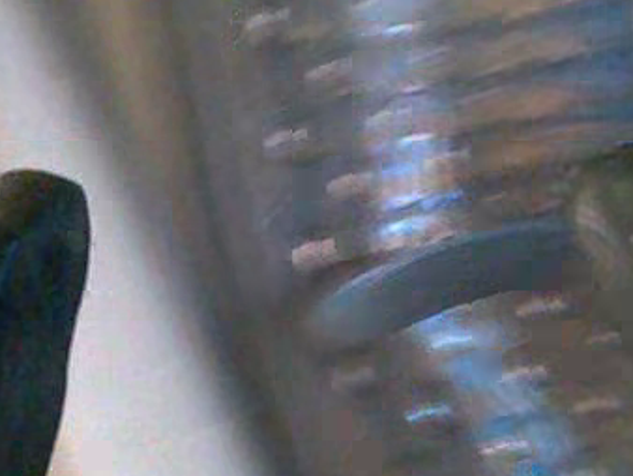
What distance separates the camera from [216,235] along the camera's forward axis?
11.92 inches

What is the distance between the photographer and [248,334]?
0.303 metres

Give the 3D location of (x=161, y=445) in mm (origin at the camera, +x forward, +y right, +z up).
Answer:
(255, -52, -69)

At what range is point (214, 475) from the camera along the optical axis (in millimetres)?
265

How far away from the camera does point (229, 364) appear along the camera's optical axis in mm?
289

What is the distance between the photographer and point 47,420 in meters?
0.078

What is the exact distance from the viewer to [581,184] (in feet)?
0.325

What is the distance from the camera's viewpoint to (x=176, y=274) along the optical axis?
0.280m

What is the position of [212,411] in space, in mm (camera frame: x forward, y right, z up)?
(274, -38, -62)

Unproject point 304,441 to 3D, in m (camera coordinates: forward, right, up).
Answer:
(0.309, -0.005, -0.082)

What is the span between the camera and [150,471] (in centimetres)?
25.0

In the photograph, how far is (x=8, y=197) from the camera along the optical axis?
0.080 metres
